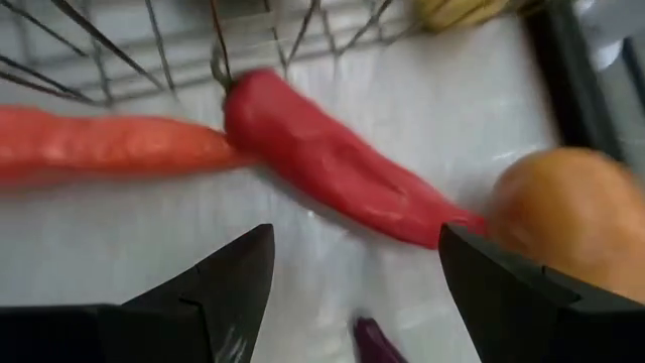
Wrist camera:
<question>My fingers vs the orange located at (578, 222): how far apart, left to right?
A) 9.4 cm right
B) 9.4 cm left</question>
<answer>A) 9.4 cm right</answer>
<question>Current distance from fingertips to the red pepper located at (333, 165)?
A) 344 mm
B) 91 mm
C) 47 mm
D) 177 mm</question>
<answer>C) 47 mm</answer>
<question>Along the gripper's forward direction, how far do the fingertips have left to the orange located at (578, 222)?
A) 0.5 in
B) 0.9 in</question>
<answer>B) 0.9 in</answer>
